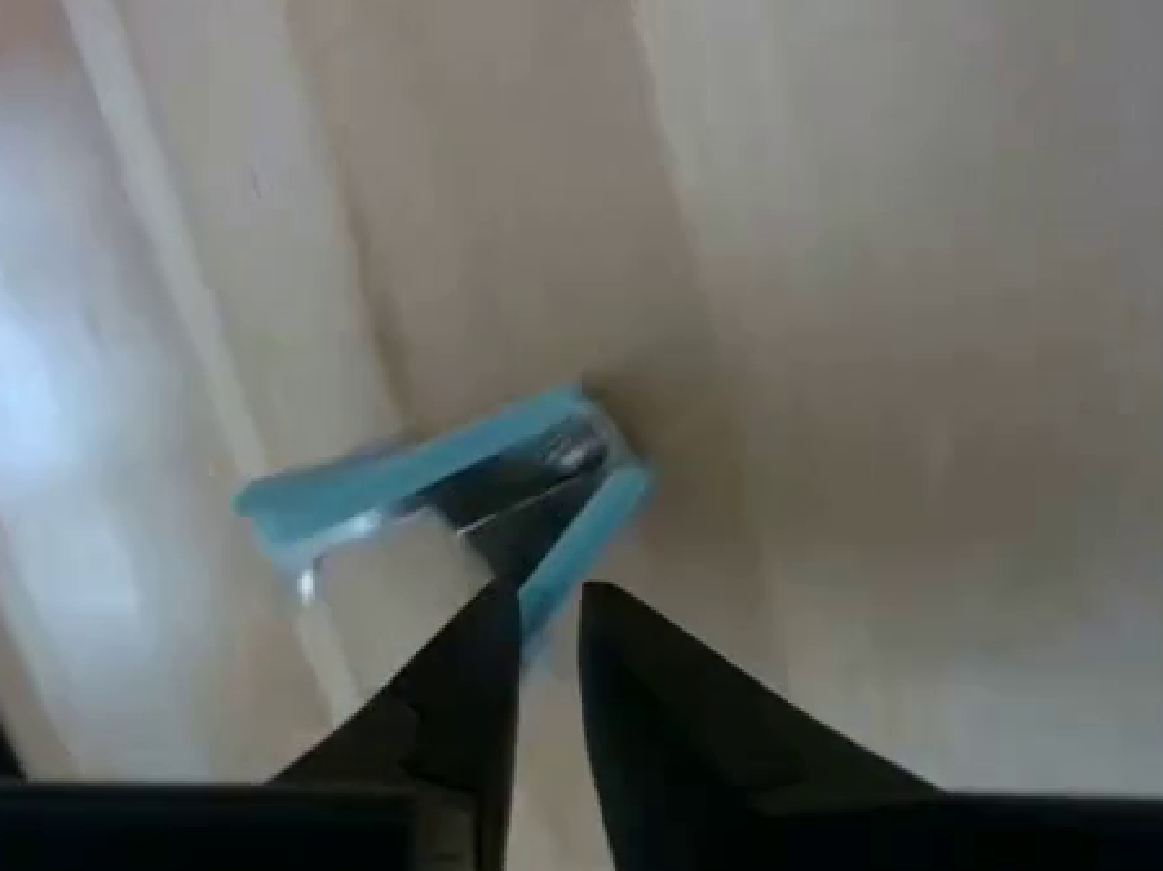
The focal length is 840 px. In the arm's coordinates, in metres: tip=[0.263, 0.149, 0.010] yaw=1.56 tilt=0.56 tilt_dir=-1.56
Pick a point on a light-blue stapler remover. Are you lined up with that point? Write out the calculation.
Light-blue stapler remover: at (438, 492)
Spot straight below the gripper: (599, 566)
Offset right in the picture ≈ -0.019 m
Offset up in the picture ≈ 0.012 m
Picture right, in the arm's axes = (cos(yaw), sin(yaw)) = (cos(1.56), sin(1.56)) = (0.011, 1.000)
Picture up, in the arm's axes = (-sin(yaw), cos(yaw)) = (-1.000, 0.011)
Move = offset right × picture right + offset up × picture up = -0.019 × (0.011, 1.000) + 0.012 × (-1.000, 0.011) = (-0.012, -0.019) m
Target = tip + move = (0.263, 0.149) + (-0.012, -0.019) = (0.251, 0.130) m
Distance to move = √((-0.012)² + (-0.019)²) = 0.022 m
Lined up (within 0.02 m)? 0.022 ≥ 0.02, so no
